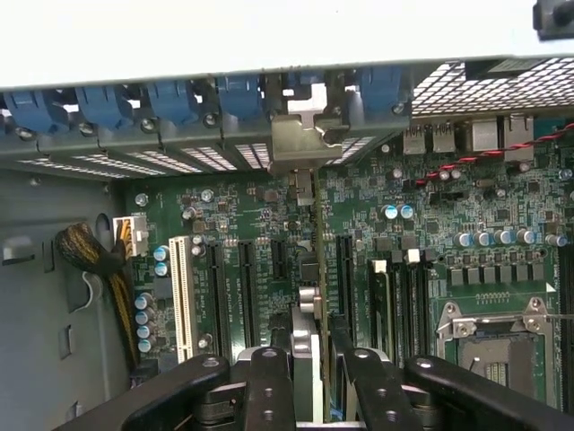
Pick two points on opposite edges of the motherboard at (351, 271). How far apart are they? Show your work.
Actual span: about 27.3 cm
Endpoints: (132, 270), (559, 272)
Span in pixels = sqrt((559 - 132)^2 + (272 - 270)^2) = 427 px
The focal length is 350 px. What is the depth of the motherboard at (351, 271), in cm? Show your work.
Distance from the camera = focal length * actual span / span in pixels = 350 * 27.3 / 427 = 22.4 cm
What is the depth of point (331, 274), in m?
0.223
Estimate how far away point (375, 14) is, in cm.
7.3
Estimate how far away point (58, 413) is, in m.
0.158
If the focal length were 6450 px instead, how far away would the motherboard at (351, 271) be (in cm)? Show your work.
Distance from the camera = focal length * actual span / span in pixels = 6450 * 27.3 / 427 = 412.4 cm
